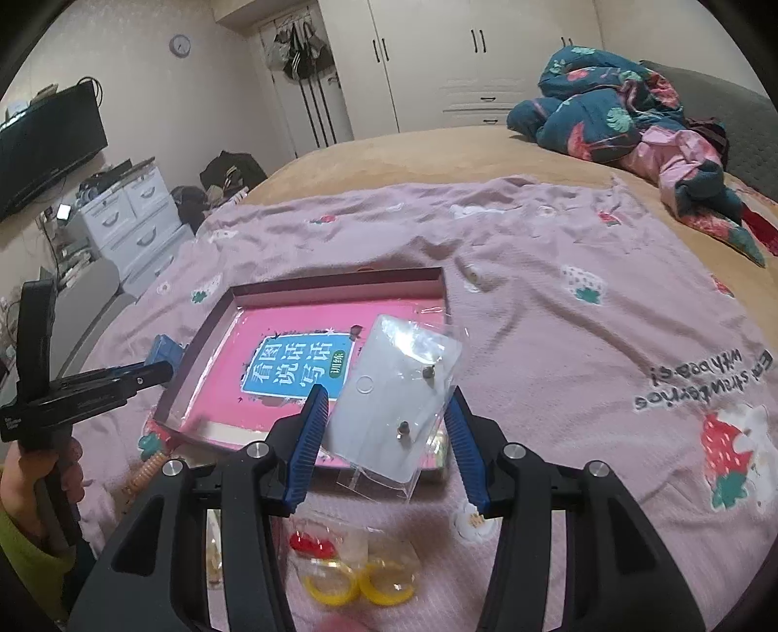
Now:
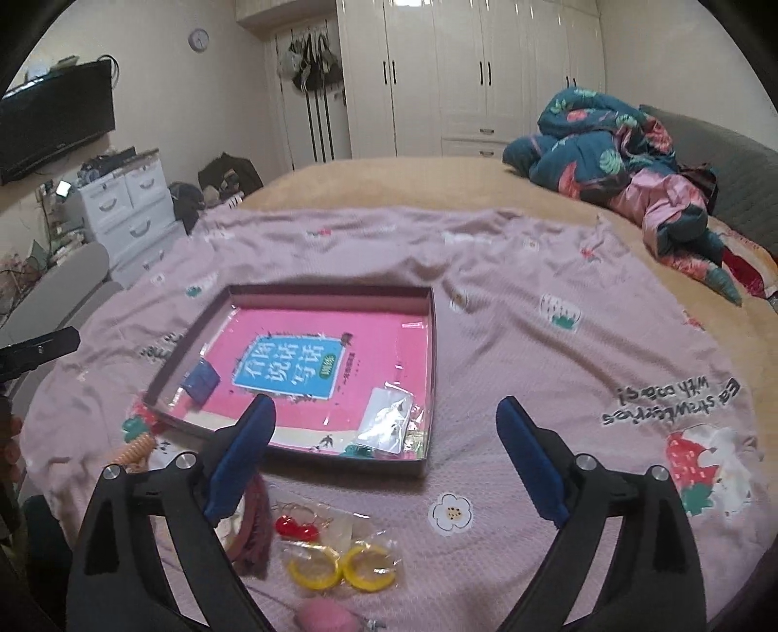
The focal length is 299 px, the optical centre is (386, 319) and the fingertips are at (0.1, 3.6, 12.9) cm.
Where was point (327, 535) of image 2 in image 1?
[343, 550]
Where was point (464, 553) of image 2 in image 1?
[488, 563]
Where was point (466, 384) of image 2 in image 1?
[486, 373]
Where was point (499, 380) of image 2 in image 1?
[522, 366]
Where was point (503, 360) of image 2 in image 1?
[526, 343]
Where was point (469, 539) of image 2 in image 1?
[493, 548]
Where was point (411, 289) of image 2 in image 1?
[422, 271]
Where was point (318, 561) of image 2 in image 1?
[334, 577]
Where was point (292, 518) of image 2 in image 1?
[306, 534]
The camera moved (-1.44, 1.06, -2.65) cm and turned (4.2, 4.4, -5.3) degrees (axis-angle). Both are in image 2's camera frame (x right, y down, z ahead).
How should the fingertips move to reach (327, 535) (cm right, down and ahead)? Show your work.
In image 1: (343, 550)
Lens distortion: too large to triangulate
Estimated depth ≈ 16.5 cm
Right of the camera ≈ -4.1 cm
Down from the camera ≈ 15.1 cm
From the fingertips = (right, down, depth) − fingertips = (-4.1, 15.1, 16.5) − (0.1, 3.6, 12.9) = (-4.2, 11.5, 3.6) cm
Would the fingertips close on that exact spot? no
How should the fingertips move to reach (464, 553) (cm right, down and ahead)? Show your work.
In image 1: (488, 563)
Lens distortion: too large to triangulate
Estimated depth ≈ 15.9 cm
Right of the camera ≈ 5.6 cm
Down from the camera ≈ 16.7 cm
From the fingertips = (right, down, depth) − fingertips = (5.6, 16.7, 15.9) − (0.1, 3.6, 12.9) = (5.5, 13.1, 3.0) cm
Would the fingertips close on that exact spot? no
